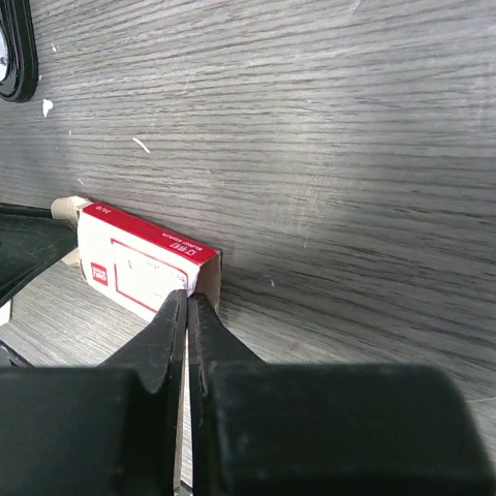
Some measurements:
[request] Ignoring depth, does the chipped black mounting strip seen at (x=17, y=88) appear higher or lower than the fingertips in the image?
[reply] higher
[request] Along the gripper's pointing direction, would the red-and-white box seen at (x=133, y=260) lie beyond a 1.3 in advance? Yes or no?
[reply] no
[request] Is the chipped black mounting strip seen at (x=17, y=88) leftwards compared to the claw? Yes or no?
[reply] yes
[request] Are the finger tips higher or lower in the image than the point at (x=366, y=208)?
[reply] lower
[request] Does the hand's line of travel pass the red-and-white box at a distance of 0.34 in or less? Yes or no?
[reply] no
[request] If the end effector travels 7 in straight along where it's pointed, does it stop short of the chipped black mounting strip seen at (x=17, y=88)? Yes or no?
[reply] no
